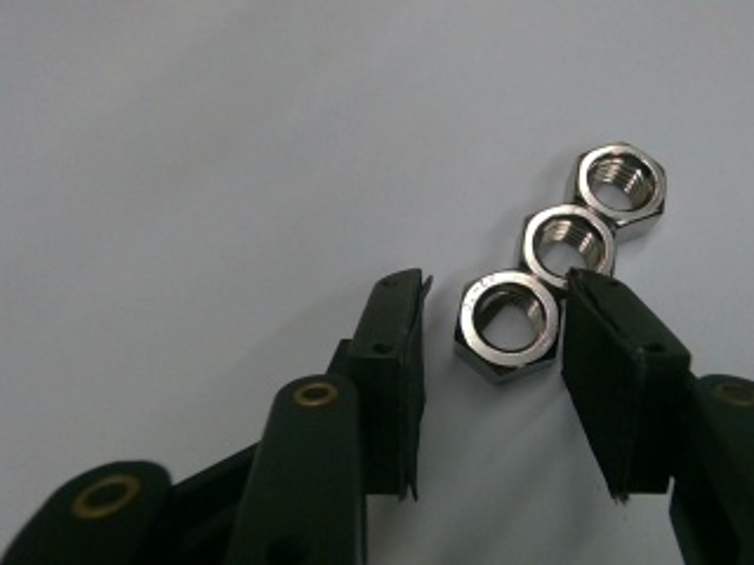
1. I'm curious how wide the small shiny steel hexagonal nut at pixel (503,288) is.
roughly 1.9 centimeters
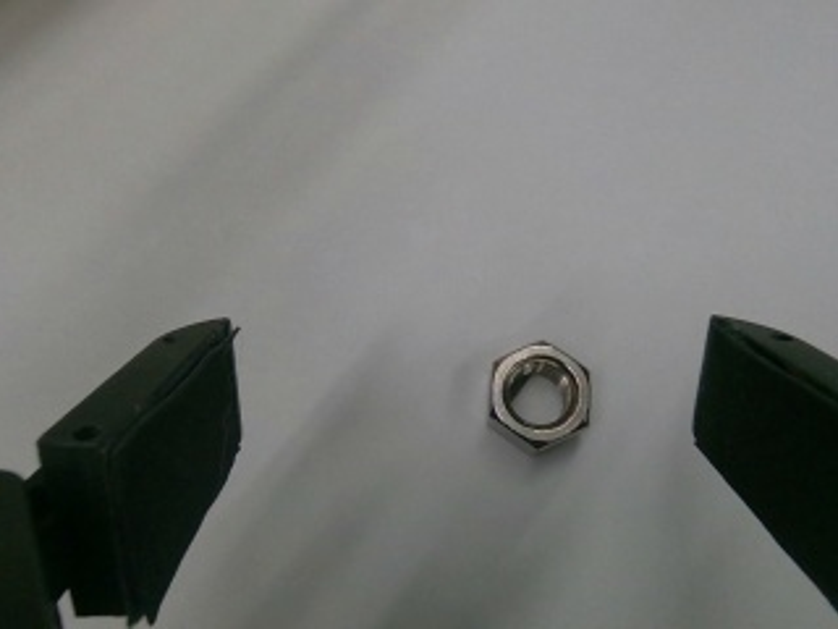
2. I'm curious how wide the small steel hex nut is.
roughly 2.0 centimeters
